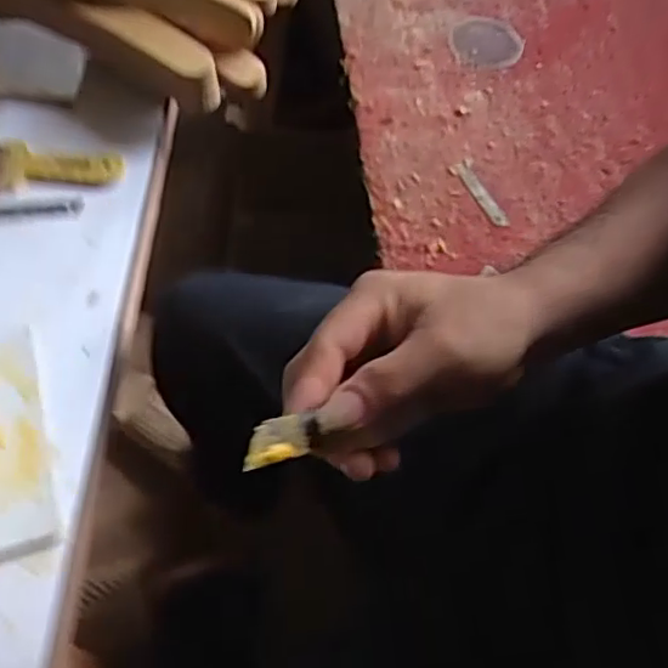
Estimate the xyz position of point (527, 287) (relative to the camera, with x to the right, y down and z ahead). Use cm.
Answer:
(9.4, -2.3, 35.8)

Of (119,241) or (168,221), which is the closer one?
(119,241)

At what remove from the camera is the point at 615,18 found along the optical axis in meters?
1.006

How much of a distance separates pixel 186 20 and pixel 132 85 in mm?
91

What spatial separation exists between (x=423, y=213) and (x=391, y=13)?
1.109ft

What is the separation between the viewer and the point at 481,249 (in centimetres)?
79.0

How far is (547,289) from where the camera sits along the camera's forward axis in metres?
0.363

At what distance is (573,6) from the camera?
3.289 ft

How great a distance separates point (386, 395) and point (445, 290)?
2.39 inches

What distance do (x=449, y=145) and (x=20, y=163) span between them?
0.466 metres

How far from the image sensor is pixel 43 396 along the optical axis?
23.14 inches

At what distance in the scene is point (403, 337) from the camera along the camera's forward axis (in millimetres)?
337

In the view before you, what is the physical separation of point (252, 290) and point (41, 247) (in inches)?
8.28

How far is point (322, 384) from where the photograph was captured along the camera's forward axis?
0.326 m

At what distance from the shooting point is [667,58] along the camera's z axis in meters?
0.972

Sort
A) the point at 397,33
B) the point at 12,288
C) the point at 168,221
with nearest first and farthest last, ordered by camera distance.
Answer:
the point at 12,288, the point at 397,33, the point at 168,221

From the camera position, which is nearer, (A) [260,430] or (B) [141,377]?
(A) [260,430]

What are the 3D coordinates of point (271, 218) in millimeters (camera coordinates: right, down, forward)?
(-100, -185, 1169)

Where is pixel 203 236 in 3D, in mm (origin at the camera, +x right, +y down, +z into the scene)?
(-205, -154, 1151)

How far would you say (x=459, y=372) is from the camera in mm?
326

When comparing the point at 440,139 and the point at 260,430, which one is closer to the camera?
the point at 260,430

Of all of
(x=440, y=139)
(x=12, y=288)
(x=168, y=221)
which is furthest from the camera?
(x=168, y=221)

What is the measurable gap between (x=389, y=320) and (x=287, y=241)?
2.901 feet
